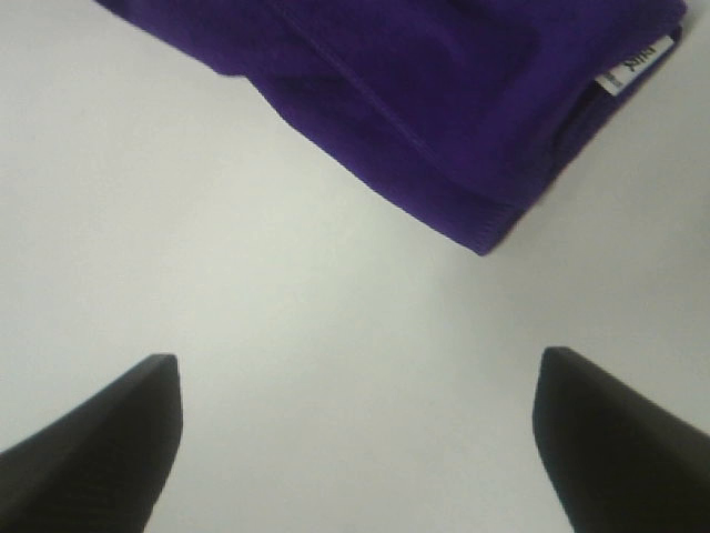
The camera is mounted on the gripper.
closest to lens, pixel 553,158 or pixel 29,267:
pixel 553,158
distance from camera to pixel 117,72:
26.6 centimeters
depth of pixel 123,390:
9.8 centimeters
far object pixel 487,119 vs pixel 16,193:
pixel 16,193
